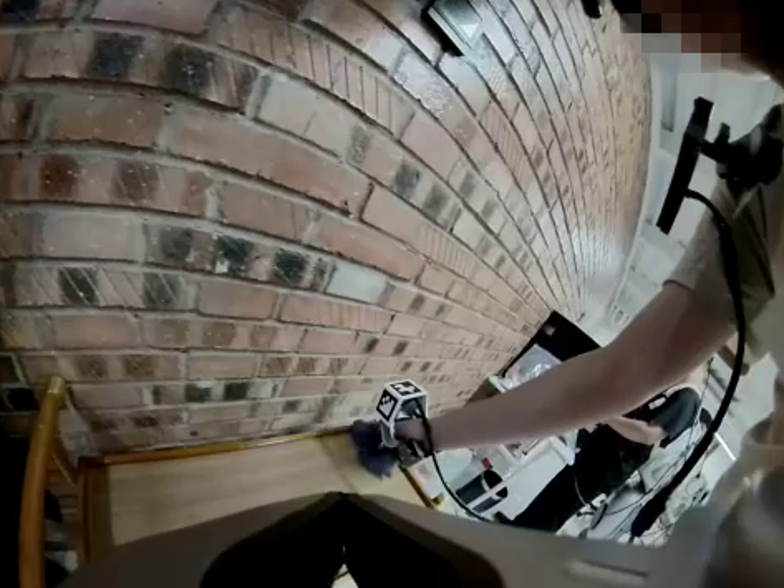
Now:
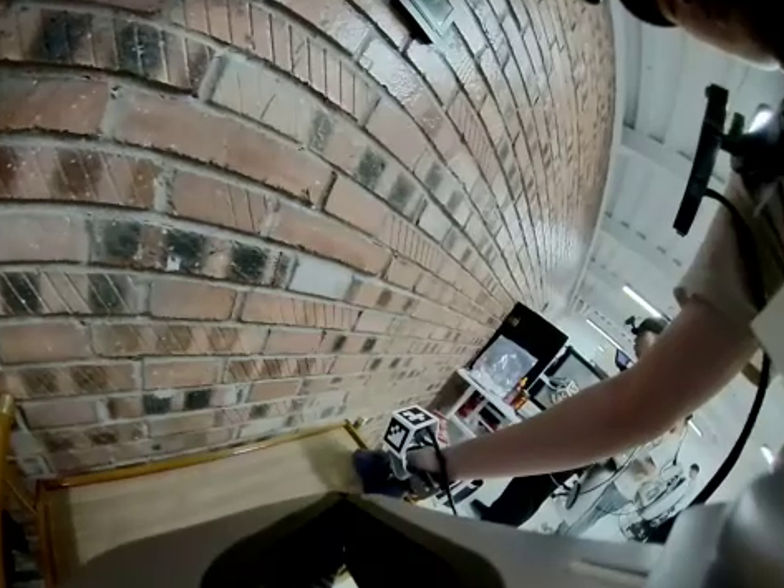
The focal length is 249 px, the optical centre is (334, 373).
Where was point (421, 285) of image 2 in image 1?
[454, 291]
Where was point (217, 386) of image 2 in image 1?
[255, 380]
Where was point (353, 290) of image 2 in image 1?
[387, 295]
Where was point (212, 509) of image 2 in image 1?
[242, 494]
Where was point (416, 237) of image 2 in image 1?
[450, 245]
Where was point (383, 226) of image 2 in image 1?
[418, 234]
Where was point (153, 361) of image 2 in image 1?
[198, 354]
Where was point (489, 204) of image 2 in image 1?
[524, 212]
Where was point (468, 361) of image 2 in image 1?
[500, 369]
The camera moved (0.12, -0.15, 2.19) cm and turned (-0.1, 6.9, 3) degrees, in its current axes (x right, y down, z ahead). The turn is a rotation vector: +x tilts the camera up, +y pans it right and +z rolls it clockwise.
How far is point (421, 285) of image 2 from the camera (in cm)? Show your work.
Match in image 1: (454, 291)
Lens distortion: too large to triangulate
Depth ≈ 55.4 cm
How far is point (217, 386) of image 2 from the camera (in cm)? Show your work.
Match in image 1: (255, 380)
Lens distortion: small
Corrected for the turn = (255, 380) rotated by (0.1, -6.9, -3) degrees = (221, 385)
Parallax in x = 221 − 217 = 4 px, too small to triangulate
Depth ≈ 40.4 cm
